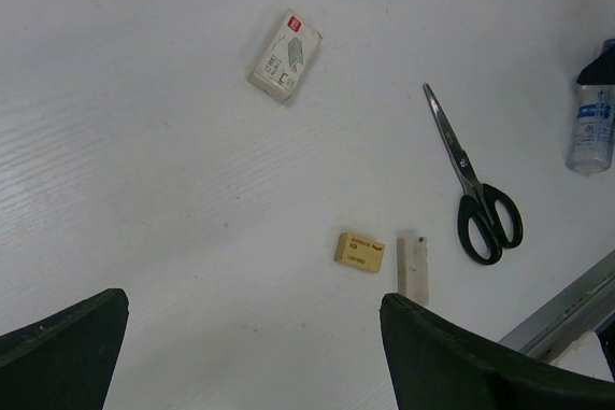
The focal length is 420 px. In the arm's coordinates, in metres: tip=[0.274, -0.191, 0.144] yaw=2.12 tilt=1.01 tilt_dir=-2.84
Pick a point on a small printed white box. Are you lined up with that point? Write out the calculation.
Small printed white box: pixel (286, 57)
Going straight down, the gripper lands at: (184, 292)
Offset right in the image ≈ 0.059 m
Offset up in the image ≈ 0.155 m
Image right, in the arm's axes = (cos(yaw), sin(yaw)) = (cos(2.12), sin(2.12)) = (-0.522, 0.853)
Image up, in the arm's axes = (-sin(yaw), cos(yaw)) = (-0.853, -0.522)
Move = offset right × image right + offset up × image up = 0.059 × (-0.522, 0.853) + 0.155 × (-0.853, -0.522) = (-0.163, -0.031) m
Goal = tip + move = (0.274, -0.191) + (-0.163, -0.031) = (0.111, -0.222) m
Distance to move = √((-0.163)² + (-0.031)²) = 0.166 m
Lined up (within 0.02 m)? 0.166 ≥ 0.02, so no
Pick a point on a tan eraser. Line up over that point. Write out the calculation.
Tan eraser: pixel (359, 251)
Going straight down, the gripper lands at: (184, 292)
Offset right in the image ≈ 0.120 m
Offset up in the image ≈ 0.028 m
Image right, in the arm's axes = (cos(yaw), sin(yaw)) = (cos(2.12), sin(2.12)) = (-0.522, 0.853)
Image up, in the arm's axes = (-sin(yaw), cos(yaw)) = (-0.853, -0.522)
Move = offset right × image right + offset up × image up = 0.120 × (-0.522, 0.853) + 0.028 × (-0.853, -0.522) = (-0.087, 0.088) m
Goal = tip + move = (0.274, -0.191) + (-0.087, 0.088) = (0.187, -0.103) m
Distance to move = √((-0.087)² + 0.088²) = 0.124 m
Already lined up (within 0.02 m)? 0.124 ≥ 0.02, so no
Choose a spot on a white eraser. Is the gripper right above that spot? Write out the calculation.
White eraser: pixel (411, 269)
Going straight down, the gripper lands at: (184, 292)
Offset right in the image ≈ 0.166 m
Offset up in the image ≈ 0.017 m
Image right, in the arm's axes = (cos(yaw), sin(yaw)) = (cos(2.12), sin(2.12)) = (-0.522, 0.853)
Image up, in the arm's axes = (-sin(yaw), cos(yaw)) = (-0.853, -0.522)
Move = offset right × image right + offset up × image up = 0.166 × (-0.522, 0.853) + 0.017 × (-0.853, -0.522) = (-0.101, 0.133) m
Goal = tip + move = (0.274, -0.191) + (-0.101, 0.133) = (0.173, -0.058) m
Distance to move = √((-0.101)² + 0.133²) = 0.167 m
Lined up (within 0.02 m)? 0.167 ≥ 0.02, so no
